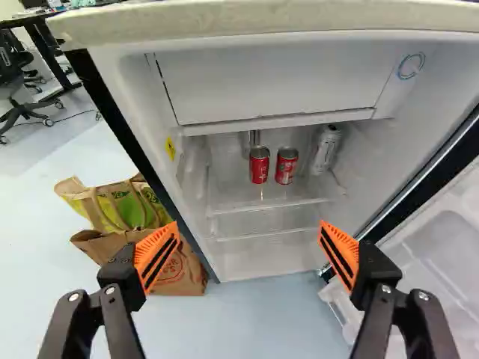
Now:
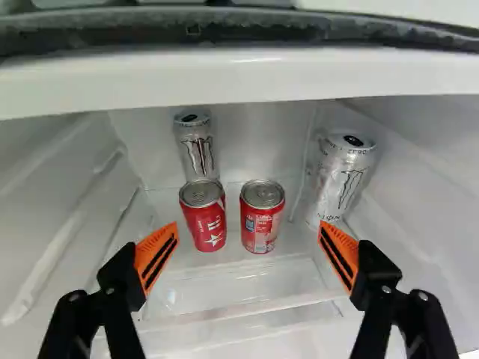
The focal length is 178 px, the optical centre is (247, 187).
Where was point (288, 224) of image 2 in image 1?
[299, 178]
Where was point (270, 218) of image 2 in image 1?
[291, 164]
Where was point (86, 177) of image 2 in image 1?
[201, 146]
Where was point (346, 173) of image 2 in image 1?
[328, 143]
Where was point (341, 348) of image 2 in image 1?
hidden
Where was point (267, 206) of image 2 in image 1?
[290, 158]
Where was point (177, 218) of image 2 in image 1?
[228, 173]
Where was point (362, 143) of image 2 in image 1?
[336, 129]
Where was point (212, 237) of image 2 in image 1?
[262, 175]
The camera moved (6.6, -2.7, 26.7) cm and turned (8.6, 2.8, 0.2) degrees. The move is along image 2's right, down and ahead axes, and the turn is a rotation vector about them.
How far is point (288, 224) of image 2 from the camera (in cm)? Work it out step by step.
Same point in image 1: (299, 178)
Lens distortion: small
Without the rotation = (299, 178) rotated by (-8.6, -2.8, -0.2) degrees = (290, 205)
Shift in y = 205 − 224 = -19 px
Pixels from centre = 205 − 187 = 18 px
Depth = (focal length × move down − pixels from centre × move ahead) / shift = (178 × (-2.7) − 18 × 26.7) / (-19) = (-480.6 − 480.6) / (-19) = -961.2 / (-19) = 50.6 cm
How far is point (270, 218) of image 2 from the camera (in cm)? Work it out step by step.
Same point in image 1: (291, 164)
Lens distortion: small
Without the rotation = (291, 164) rotated by (-8.6, -2.8, -0.2) degrees = (282, 191)
Shift in y = 191 − 218 = -27 px
Pixels from centre = 191 − 187 = 4 px
Depth = (focal length × move down − pixels from centre × move ahead) / shift = (178 × (-2.7) − 4 × 26.7) / (-27) = (-480.6 − 106.8) / (-27) = -587.4 / (-27) = 21.8 cm
